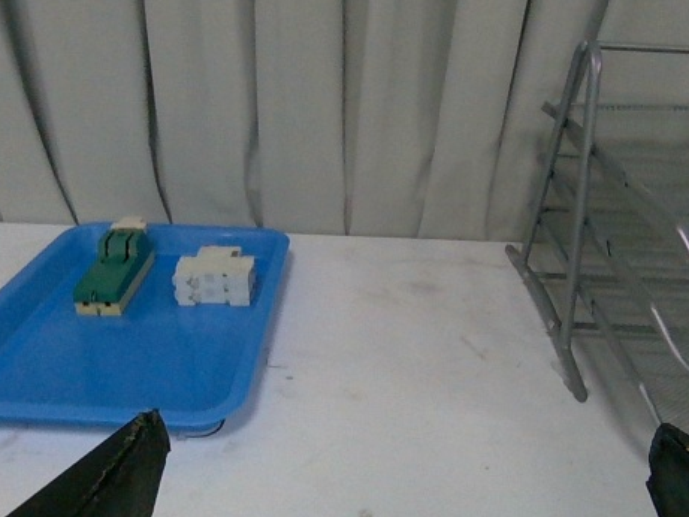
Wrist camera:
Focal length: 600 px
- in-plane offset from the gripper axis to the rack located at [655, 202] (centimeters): right 19.4, down 7.3
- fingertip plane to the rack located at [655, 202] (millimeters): 286
